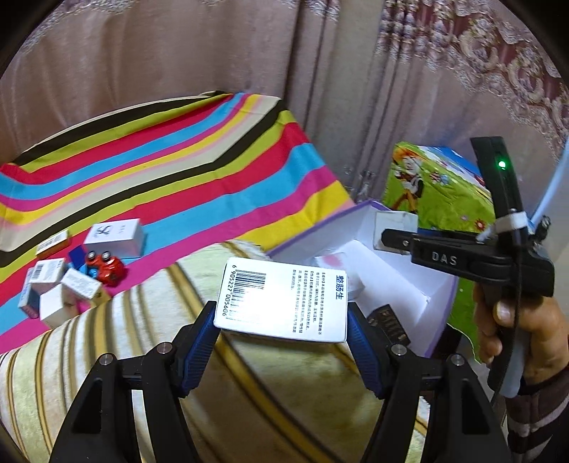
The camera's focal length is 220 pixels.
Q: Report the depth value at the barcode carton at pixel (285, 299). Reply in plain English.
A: The barcode carton at pixel (285, 299) sits about 10.3 cm away.
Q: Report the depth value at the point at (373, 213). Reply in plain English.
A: The point at (373, 213) sits about 42.8 cm away.
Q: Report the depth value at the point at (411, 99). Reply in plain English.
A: The point at (411, 99) sits about 67.8 cm away.
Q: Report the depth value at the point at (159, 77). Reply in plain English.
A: The point at (159, 77) sits about 44.6 cm away.
